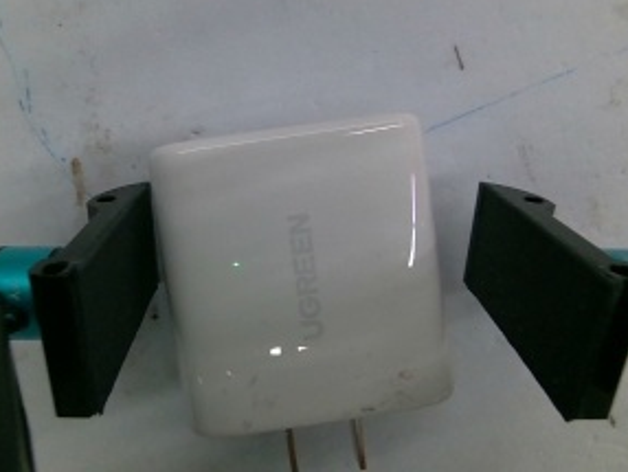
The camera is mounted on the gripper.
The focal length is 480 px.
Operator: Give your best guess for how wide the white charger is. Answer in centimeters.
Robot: 4.8 cm wide.
